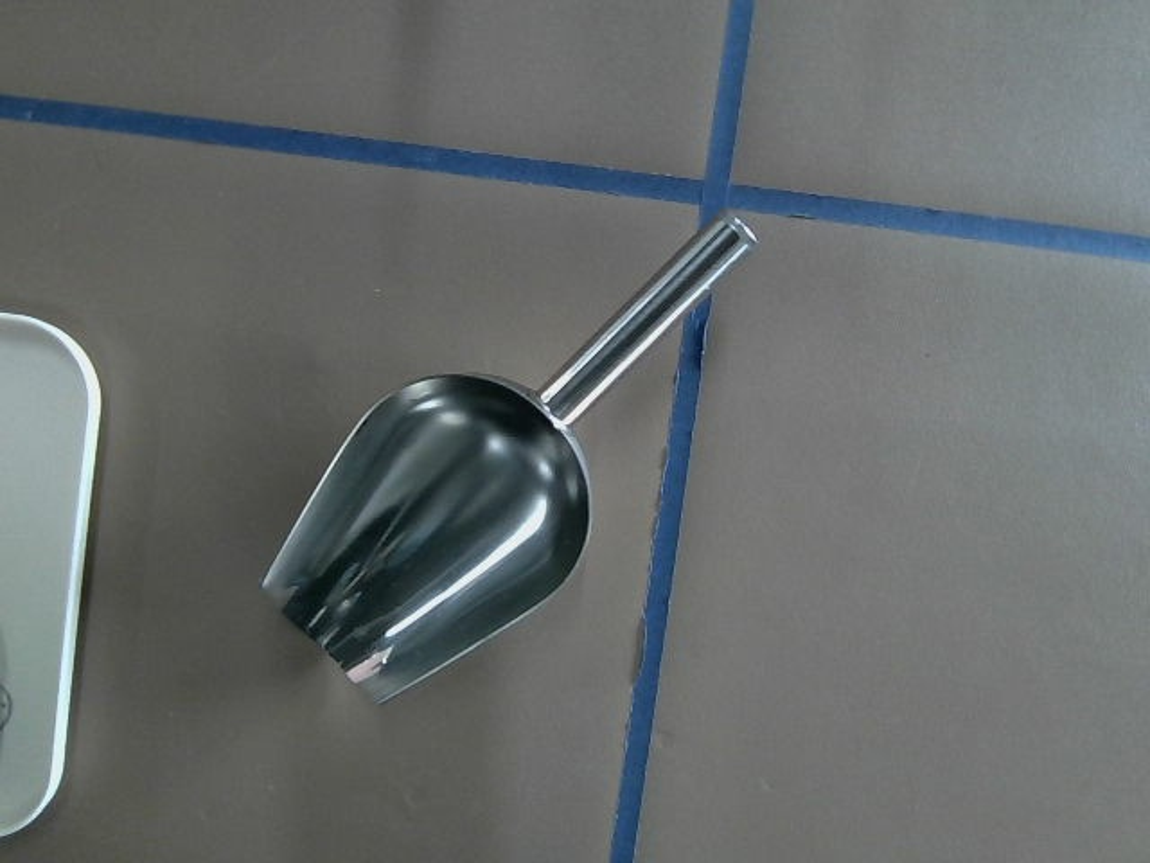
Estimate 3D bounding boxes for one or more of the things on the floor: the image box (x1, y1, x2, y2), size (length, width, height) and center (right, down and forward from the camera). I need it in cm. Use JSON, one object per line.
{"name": "metal scoop", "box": [262, 216, 755, 701], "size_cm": [22.9, 9.5, 5.6], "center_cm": [-2.6, 0.7, 32.4]}

